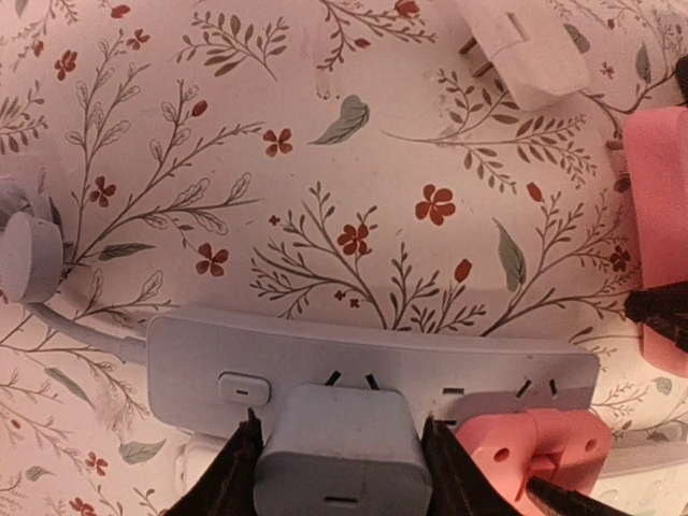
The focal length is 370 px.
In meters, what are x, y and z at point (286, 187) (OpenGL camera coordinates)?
(-0.022, 0.026, -0.142)

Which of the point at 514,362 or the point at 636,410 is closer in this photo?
the point at 514,362

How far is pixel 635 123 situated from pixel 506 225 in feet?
0.260

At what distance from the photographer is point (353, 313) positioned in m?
0.144

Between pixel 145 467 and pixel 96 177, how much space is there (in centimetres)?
14.1

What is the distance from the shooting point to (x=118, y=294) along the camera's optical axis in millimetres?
141

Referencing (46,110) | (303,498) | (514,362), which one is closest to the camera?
(303,498)

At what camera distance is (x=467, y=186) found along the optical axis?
0.475 feet

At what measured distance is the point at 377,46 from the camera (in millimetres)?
142

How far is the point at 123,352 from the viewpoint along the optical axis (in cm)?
14.1

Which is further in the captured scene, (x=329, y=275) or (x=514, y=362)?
(x=329, y=275)

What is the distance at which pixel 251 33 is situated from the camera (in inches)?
5.49

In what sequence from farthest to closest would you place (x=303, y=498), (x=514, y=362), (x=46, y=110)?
(x=46, y=110)
(x=514, y=362)
(x=303, y=498)

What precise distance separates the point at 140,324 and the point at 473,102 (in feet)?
0.572

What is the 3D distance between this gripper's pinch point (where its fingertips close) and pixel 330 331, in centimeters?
3.8

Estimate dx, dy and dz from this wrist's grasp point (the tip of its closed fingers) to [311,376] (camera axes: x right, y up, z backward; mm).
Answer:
(-10, 12, -21)

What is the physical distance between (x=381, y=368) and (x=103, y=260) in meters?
0.126

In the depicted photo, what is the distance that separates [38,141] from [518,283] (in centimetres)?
24.2

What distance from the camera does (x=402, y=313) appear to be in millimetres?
145

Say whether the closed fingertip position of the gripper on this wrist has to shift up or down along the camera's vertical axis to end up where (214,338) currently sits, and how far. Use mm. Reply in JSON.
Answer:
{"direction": "up", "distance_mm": 24}

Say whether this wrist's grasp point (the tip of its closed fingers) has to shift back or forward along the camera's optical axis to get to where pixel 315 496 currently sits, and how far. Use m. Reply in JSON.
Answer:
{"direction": "back", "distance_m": 0.021}

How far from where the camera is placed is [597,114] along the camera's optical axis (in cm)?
14.6

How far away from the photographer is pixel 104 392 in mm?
141

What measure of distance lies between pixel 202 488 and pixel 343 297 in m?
0.094

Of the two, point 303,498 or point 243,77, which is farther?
point 243,77

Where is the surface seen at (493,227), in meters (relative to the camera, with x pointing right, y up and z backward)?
(0.065, 0.011, -0.146)

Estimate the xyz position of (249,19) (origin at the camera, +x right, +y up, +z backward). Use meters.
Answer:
(-0.041, 0.105, -0.139)
